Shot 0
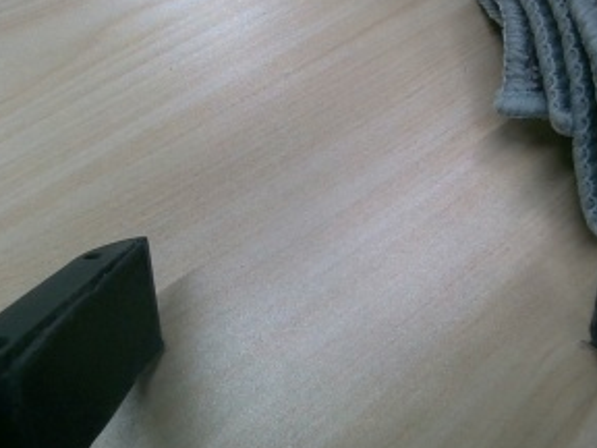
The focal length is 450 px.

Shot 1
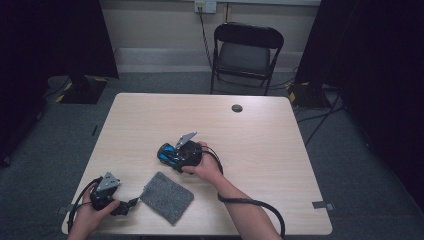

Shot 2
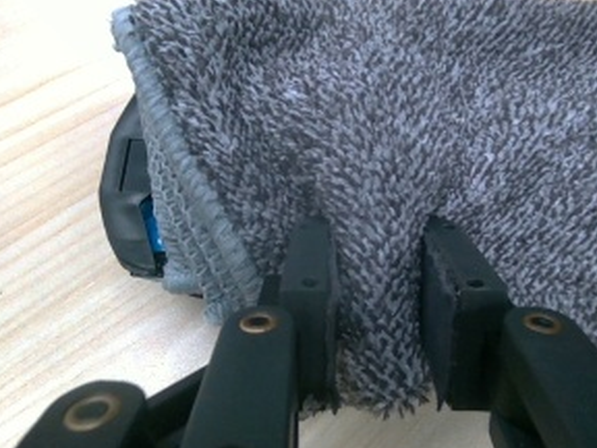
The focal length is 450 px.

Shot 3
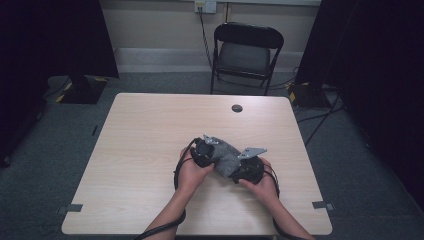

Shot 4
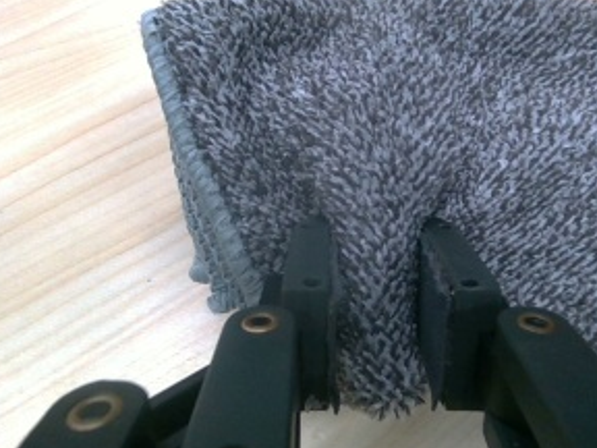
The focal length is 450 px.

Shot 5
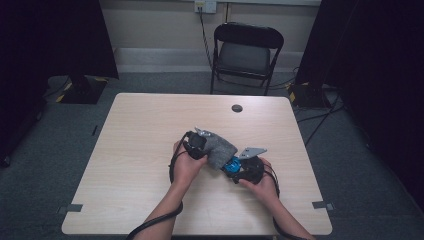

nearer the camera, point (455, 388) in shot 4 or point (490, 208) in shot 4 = Point (455, 388) in shot 4.
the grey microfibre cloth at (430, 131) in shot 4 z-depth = 0.097 m.
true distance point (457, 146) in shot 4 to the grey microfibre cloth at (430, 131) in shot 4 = 0.007 m.
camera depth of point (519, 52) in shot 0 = 0.110 m.
